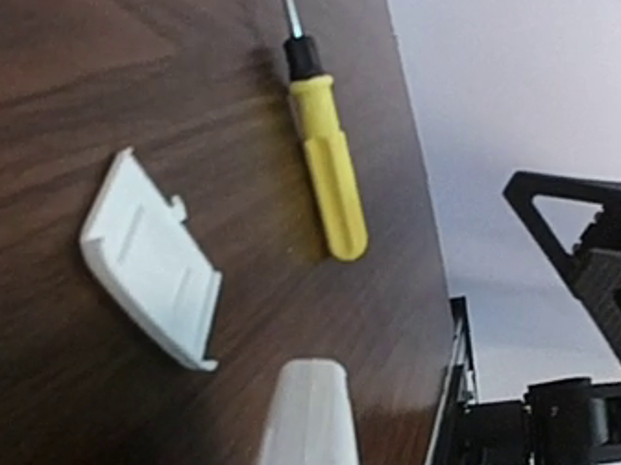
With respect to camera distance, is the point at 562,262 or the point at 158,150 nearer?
the point at 158,150

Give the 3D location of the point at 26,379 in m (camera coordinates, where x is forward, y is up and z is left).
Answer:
(0.101, -0.025, 0.051)

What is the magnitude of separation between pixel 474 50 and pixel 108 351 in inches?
23.66

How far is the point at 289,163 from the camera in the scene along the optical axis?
0.249 m

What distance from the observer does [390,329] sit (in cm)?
36.7

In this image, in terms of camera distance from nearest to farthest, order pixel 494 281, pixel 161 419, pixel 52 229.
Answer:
pixel 52 229, pixel 161 419, pixel 494 281

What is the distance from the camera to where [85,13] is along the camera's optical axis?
136 mm

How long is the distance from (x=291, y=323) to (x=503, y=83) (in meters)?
0.504

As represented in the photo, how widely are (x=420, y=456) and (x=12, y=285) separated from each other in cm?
34.7

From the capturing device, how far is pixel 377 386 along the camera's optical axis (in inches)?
12.53

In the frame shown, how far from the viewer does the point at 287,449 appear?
9.0cm

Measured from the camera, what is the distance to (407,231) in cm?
47.4

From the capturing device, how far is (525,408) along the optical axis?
0.491 metres

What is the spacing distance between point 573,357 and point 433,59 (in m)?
0.375

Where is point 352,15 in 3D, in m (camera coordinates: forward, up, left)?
(0.425, 0.155, -0.030)

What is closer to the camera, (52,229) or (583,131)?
(52,229)

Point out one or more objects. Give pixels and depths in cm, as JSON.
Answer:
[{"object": "screwdriver", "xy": [322, 163], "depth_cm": 26.3}]

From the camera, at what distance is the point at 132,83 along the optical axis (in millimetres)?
152
